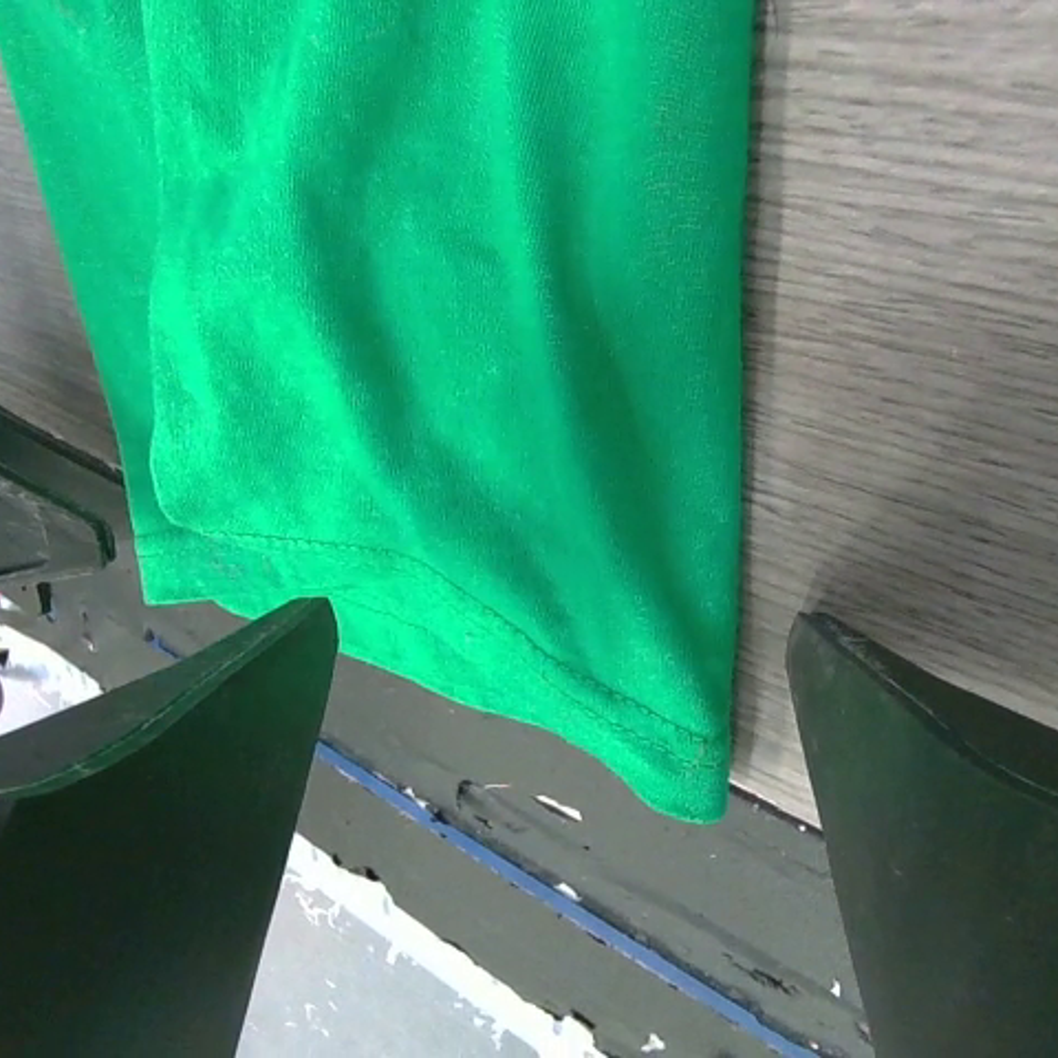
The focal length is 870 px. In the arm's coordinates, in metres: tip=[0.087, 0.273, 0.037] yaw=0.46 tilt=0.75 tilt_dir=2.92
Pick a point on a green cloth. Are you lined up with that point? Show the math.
Green cloth: pixel (402, 254)
Going straight down, the gripper lands at: (595, 605)
Error right in the picture: about -0.044 m
Error up in the picture: about 0.058 m
Picture right, in the arm's axes = (cos(yaw), sin(yaw)) = (cos(0.46), sin(0.46)) = (0.896, 0.444)
Picture up, in the arm's axes = (-sin(yaw), cos(yaw)) = (-0.444, 0.896)
Move = error right * picture right + error up * picture up = -0.044 * (0.896, 0.444) + 0.058 * (-0.444, 0.896) = (-0.065, 0.032) m
Goal = tip + move = (0.087, 0.273) + (-0.065, 0.032) = (0.022, 0.305) m
Distance to move = sqrt((-0.065)^2 + 0.032^2) = 0.072 m
Lined up (within 0.02 m)? 0.072 >= 0.02, so no
